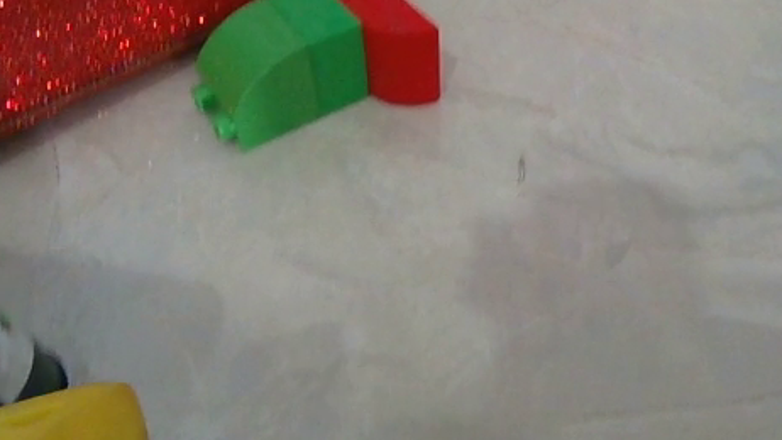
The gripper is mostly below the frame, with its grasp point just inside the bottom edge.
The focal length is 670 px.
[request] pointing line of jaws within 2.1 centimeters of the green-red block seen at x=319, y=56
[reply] no
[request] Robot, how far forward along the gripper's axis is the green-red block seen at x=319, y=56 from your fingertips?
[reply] about 0.138 meters
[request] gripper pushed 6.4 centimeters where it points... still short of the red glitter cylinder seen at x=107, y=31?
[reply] yes
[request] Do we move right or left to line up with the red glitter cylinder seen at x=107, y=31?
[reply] left
